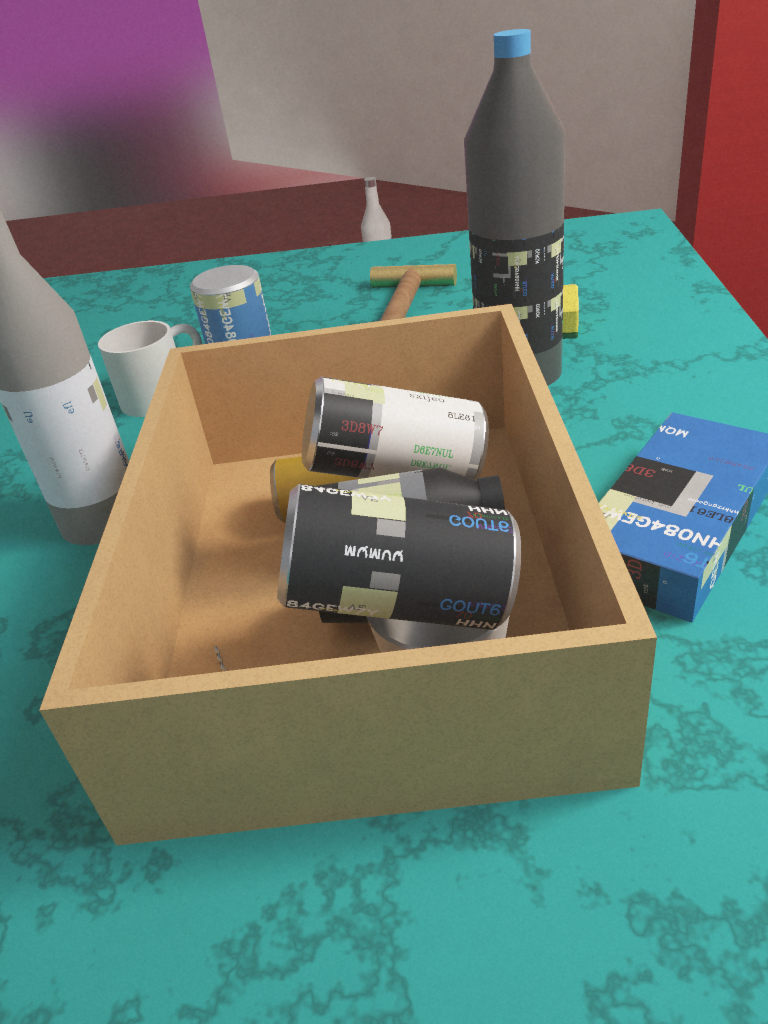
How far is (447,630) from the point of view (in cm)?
53.6

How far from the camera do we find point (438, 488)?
1.600ft

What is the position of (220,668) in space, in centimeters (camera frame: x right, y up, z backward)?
(-11.3, -10.8, -56.9)

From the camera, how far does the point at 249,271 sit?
2.883 ft

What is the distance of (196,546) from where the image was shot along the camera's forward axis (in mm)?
683

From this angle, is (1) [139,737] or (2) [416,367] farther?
(2) [416,367]

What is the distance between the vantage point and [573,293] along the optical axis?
91.9cm

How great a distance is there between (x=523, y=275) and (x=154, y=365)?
383 millimetres

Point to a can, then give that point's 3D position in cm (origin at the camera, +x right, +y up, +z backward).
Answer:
(390, 431), at (0.4, 5.4, -55.1)

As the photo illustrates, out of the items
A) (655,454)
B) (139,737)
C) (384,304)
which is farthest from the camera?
(384,304)

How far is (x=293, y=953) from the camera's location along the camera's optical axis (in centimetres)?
41.2

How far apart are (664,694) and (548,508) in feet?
0.488

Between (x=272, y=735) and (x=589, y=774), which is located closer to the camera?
(x=272, y=735)

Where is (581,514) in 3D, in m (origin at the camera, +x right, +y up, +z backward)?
(0.114, -0.001, -0.475)

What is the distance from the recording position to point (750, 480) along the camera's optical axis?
604 mm

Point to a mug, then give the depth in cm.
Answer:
(141,363), 84.3 cm

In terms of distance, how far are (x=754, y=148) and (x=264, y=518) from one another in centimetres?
143.7

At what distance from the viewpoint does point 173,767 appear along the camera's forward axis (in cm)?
43.2

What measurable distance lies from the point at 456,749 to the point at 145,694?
162mm
